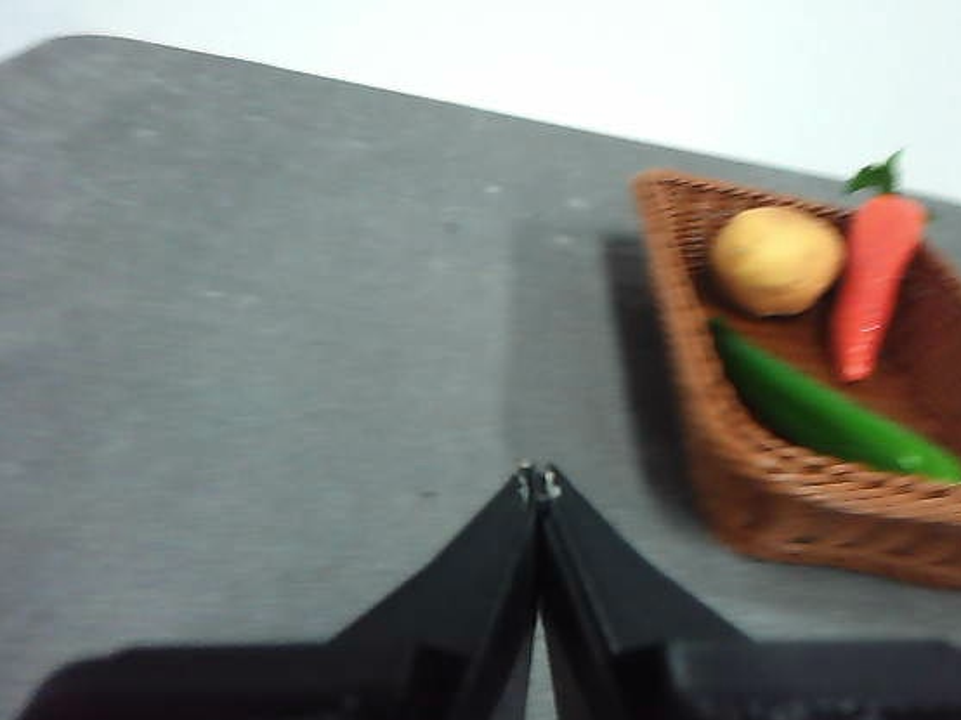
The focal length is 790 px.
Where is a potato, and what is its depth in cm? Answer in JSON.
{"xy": [779, 259], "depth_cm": 43.6}
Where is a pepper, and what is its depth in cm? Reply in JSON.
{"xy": [831, 417], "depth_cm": 34.8}
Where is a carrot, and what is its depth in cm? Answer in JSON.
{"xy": [871, 281], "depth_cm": 45.3}
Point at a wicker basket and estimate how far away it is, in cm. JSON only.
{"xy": [840, 514], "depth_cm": 27.5}
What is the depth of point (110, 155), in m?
0.49
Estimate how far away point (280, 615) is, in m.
0.25
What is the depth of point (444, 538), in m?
0.29
